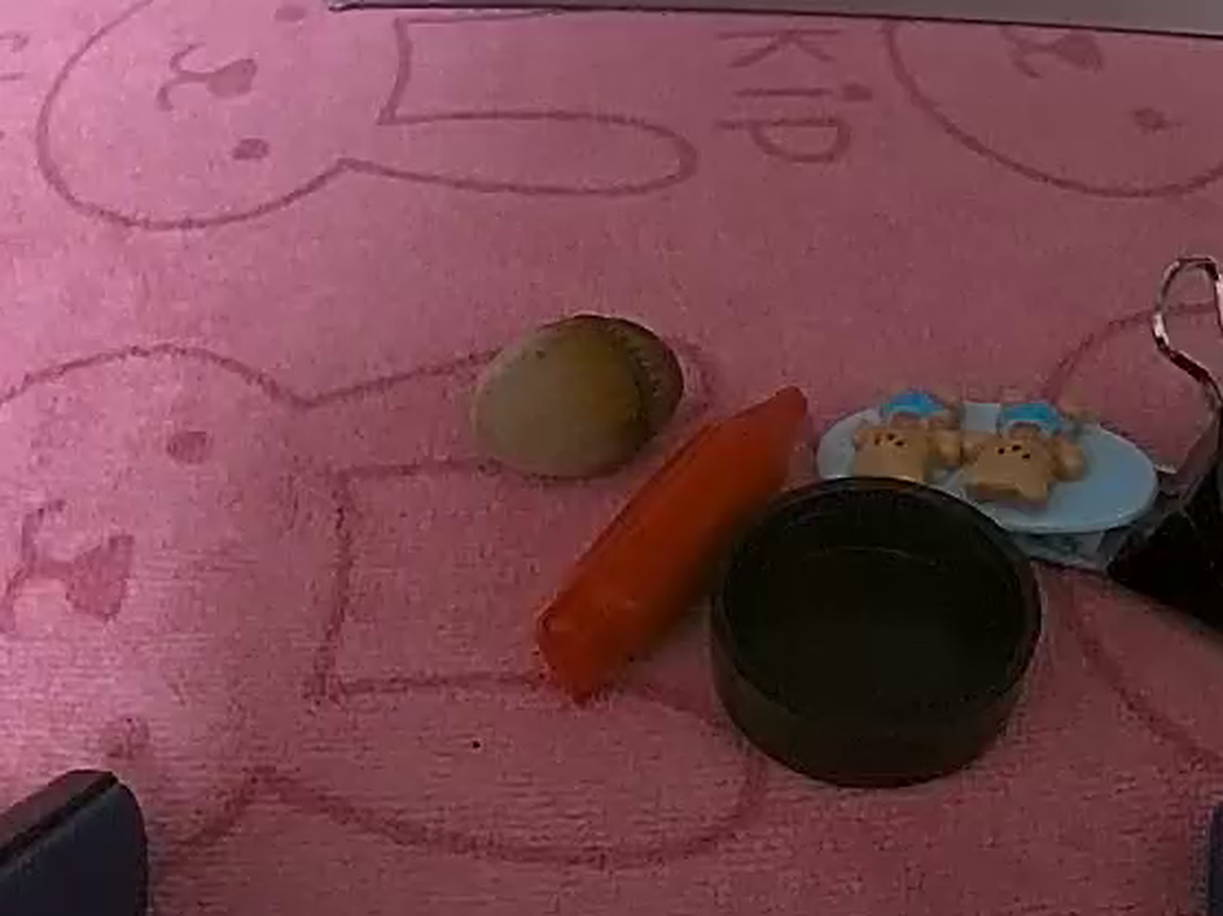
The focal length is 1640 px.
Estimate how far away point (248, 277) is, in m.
0.225
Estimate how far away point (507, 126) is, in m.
0.254
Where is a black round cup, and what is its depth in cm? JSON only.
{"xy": [873, 630], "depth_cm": 17.0}
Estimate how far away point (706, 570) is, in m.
0.176
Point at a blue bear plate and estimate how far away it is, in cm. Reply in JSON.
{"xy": [983, 454], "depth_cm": 18.4}
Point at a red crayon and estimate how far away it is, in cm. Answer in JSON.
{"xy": [669, 535], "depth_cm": 17.5}
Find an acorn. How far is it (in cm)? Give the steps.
Location: (577, 393)
Endpoints: (474, 397), (682, 397)
Apparent size = 682 - 474 = 208 px
Actual size ~ 2.5 cm
Distance from the camera = focal length * actual size / apparent size = 1640 * 2.5 / 208 = 19.7 cm
